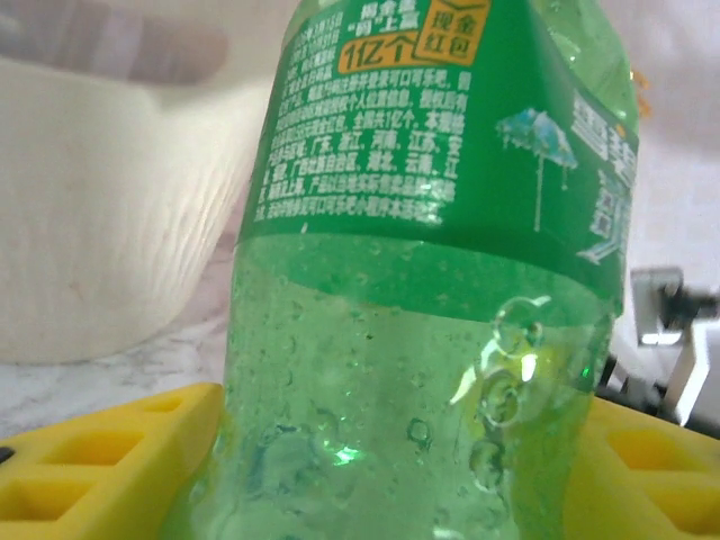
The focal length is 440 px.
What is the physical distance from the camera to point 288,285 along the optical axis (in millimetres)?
62

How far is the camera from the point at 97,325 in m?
0.266

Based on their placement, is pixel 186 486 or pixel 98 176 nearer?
pixel 186 486

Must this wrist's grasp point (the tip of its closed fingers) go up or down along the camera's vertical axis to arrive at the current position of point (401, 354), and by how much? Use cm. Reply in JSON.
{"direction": "up", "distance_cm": 1.9}

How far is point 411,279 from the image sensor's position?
0.188 ft

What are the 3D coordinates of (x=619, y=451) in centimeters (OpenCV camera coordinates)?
(3.9, 2.8, 6.5)

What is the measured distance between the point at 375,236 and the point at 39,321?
0.268m

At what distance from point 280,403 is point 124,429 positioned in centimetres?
2.9

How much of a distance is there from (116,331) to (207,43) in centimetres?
20.6

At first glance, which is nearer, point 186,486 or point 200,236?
point 186,486

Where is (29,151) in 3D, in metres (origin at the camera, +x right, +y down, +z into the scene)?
(-0.119, -0.042, 0.158)

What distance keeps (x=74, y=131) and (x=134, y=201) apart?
0.141 feet

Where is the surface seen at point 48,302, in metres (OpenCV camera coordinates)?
(-0.167, 0.018, 0.235)

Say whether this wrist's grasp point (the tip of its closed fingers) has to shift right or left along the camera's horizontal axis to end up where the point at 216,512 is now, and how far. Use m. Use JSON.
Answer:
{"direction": "left", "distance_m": 0.021}

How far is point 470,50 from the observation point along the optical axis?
6.1 cm

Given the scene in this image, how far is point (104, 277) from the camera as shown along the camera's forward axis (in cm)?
23.0

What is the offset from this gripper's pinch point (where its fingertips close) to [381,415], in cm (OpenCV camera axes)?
(0.2, -1.1, -3.9)

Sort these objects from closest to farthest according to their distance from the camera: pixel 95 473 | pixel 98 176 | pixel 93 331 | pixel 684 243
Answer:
pixel 95 473, pixel 98 176, pixel 93 331, pixel 684 243

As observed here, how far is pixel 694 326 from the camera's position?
8.50 inches

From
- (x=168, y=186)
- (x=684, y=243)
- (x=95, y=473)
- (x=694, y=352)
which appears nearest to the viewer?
(x=95, y=473)

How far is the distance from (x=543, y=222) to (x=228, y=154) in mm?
172

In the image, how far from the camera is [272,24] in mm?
155

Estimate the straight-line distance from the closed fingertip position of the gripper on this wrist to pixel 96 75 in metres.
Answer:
0.134

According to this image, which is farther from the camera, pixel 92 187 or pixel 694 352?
pixel 694 352

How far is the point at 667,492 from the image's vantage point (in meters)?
0.056

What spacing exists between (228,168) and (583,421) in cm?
18.9

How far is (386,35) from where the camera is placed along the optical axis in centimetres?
6.3
